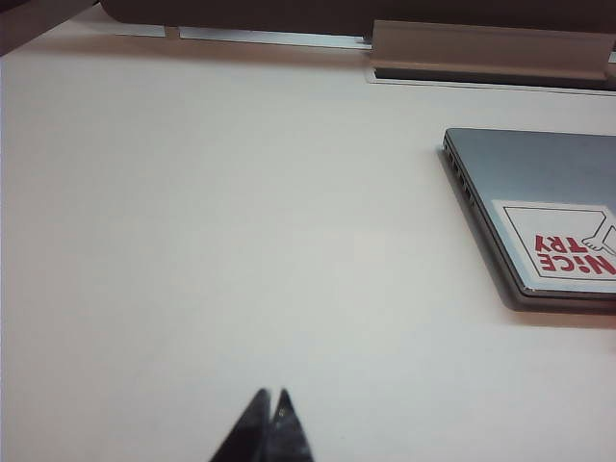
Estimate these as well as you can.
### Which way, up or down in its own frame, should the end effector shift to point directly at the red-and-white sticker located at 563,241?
down

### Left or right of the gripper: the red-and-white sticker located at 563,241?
right

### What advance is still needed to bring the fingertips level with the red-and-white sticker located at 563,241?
roughly 8.1 inches

